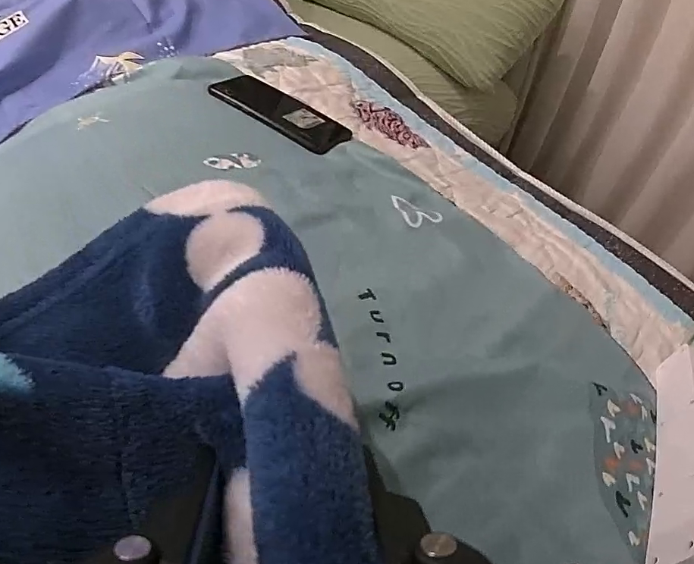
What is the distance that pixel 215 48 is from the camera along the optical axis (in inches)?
24.51

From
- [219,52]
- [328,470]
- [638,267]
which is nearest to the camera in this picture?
[328,470]

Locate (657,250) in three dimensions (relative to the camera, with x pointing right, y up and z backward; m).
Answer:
(0.739, 0.100, -0.932)

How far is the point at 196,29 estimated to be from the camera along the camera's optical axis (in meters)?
0.64

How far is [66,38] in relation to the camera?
21.03 inches

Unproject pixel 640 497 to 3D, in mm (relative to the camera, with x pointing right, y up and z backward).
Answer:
(212, -138, -254)

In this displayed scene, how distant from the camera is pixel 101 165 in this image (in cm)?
34.5

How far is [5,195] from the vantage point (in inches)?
12.07

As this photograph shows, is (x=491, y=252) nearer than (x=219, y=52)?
Yes

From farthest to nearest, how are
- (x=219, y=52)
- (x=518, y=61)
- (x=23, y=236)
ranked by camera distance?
1. (x=518, y=61)
2. (x=219, y=52)
3. (x=23, y=236)

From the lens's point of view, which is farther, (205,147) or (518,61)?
(518,61)

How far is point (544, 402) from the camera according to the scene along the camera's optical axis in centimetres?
27.8

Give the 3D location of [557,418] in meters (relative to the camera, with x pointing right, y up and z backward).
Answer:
(0.139, -0.083, -0.272)

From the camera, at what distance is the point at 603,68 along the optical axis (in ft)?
2.76

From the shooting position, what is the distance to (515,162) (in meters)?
1.15

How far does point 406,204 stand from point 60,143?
32.4cm

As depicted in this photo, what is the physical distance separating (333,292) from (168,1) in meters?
0.66

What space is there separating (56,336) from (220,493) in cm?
9.5

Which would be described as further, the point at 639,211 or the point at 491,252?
the point at 639,211

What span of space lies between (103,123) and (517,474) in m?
0.45

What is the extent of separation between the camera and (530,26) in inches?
28.11

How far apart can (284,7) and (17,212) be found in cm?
68.5

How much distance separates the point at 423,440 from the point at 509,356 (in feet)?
0.33
